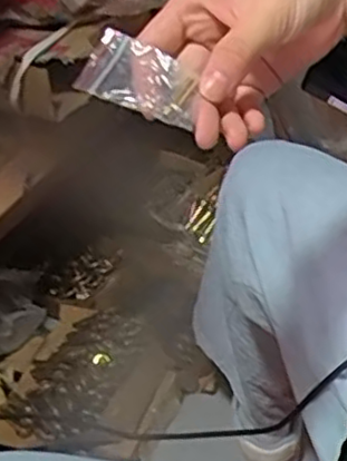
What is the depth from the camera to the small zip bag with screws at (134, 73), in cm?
35.6
